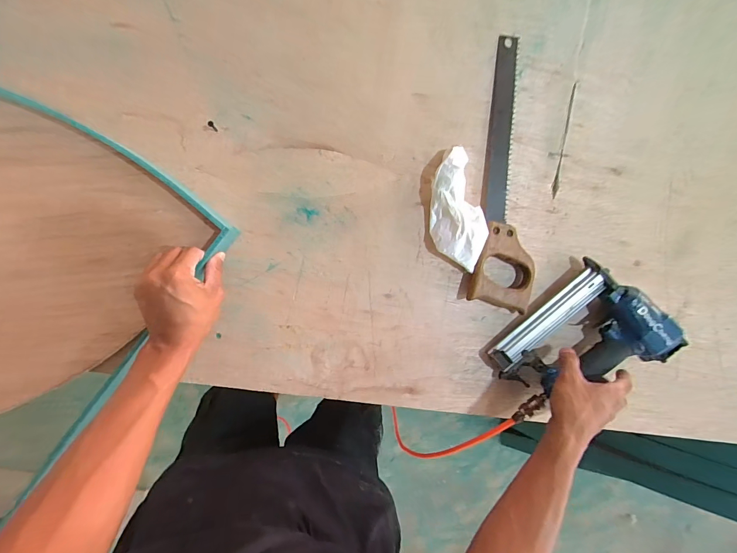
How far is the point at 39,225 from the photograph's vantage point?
441 mm

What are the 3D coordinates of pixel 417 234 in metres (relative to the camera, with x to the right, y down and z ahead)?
(0.071, -0.060, 0.500)

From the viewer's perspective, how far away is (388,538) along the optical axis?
0.446 meters

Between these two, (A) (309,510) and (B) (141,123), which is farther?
(B) (141,123)

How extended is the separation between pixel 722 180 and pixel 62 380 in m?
0.981

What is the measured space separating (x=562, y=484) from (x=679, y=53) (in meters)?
0.622

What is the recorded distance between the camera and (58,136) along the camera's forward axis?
439 mm

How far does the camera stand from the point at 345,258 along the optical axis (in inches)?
19.46

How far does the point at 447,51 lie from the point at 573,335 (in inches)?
17.88

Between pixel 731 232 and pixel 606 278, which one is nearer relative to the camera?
pixel 606 278

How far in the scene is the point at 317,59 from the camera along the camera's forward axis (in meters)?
0.472

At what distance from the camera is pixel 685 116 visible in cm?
51.9

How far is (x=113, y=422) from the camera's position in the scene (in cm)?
31.5

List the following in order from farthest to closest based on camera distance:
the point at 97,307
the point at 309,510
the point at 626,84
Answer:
the point at 626,84
the point at 97,307
the point at 309,510

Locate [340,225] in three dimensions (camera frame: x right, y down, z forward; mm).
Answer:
(-40, -72, 489)

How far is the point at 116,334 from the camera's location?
0.465 metres

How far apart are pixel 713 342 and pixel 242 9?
2.719 feet

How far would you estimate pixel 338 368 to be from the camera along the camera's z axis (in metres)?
0.507

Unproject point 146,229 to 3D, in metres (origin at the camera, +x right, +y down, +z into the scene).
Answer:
(-0.291, -0.061, 0.455)

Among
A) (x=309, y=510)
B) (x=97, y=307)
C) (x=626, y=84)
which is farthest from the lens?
(x=626, y=84)

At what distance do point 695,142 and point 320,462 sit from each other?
0.733 meters

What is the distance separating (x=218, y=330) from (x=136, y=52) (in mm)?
382
